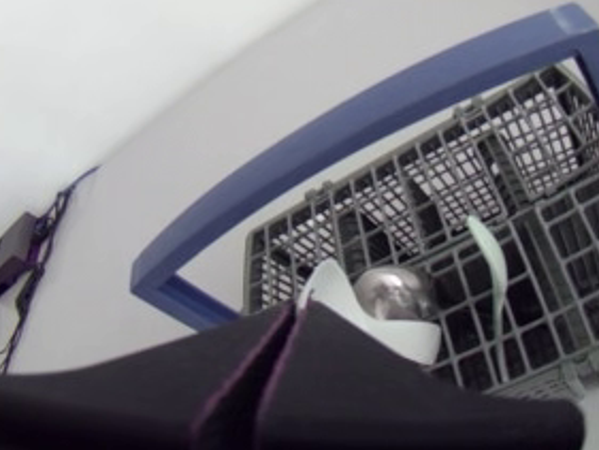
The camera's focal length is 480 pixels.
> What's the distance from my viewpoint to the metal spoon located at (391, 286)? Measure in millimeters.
approx. 194 mm
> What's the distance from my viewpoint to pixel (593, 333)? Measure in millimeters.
approx. 158 mm
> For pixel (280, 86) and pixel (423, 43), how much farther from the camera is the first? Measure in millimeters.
approx. 131 mm
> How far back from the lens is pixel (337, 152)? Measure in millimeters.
approx. 148 mm
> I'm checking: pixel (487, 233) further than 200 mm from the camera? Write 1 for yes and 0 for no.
0
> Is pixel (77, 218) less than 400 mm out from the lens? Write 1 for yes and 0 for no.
0
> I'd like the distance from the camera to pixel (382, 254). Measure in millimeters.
approx. 249 mm
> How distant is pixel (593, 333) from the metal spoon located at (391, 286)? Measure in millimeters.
approx. 85 mm
